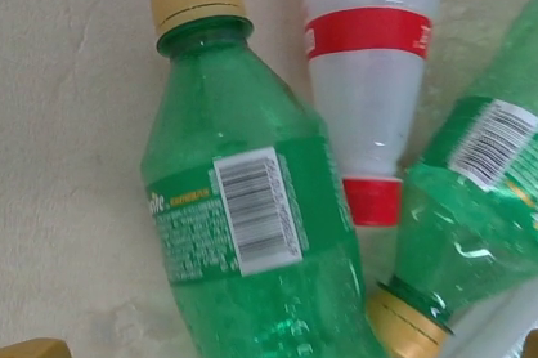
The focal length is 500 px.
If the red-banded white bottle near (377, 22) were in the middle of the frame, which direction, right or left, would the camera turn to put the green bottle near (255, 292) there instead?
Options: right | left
left
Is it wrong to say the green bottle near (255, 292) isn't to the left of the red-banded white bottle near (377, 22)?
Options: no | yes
yes
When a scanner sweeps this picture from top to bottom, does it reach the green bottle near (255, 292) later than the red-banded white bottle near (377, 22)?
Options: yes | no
yes
